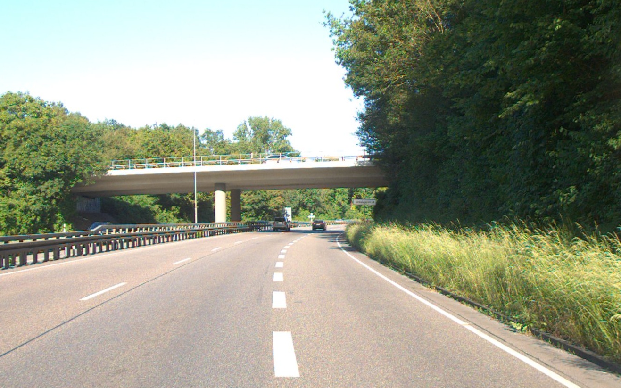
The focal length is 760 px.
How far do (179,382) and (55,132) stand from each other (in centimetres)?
7385

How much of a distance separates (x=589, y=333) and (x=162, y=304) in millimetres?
7303

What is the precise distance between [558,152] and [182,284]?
9587 mm

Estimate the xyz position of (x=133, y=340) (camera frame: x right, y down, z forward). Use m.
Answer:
(-2.24, 1.75, 9.52)

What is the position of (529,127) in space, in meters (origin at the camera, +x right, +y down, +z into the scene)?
(6.13, -1.78, 21.46)

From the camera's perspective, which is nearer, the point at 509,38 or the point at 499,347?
the point at 499,347

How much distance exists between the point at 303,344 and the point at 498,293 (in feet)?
17.1

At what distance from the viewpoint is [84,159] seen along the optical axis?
255 ft

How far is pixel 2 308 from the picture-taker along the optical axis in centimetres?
1250

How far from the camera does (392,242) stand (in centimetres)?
2626

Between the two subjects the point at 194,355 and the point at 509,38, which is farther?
the point at 509,38

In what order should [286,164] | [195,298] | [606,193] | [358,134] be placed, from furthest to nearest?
1. [286,164]
2. [358,134]
3. [606,193]
4. [195,298]

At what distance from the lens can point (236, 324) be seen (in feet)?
36.5

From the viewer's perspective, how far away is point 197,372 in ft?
24.9

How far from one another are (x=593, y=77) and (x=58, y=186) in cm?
6427

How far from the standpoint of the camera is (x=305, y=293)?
15.9 metres

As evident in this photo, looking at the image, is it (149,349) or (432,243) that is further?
(432,243)

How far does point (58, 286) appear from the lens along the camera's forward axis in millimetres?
16385

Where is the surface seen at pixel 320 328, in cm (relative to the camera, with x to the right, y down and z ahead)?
(14, 182, 1076)

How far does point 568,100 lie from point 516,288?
966cm

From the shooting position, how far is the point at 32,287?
16203mm

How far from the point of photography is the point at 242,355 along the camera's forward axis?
28.6 feet

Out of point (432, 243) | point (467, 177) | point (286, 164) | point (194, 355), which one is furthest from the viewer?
point (286, 164)
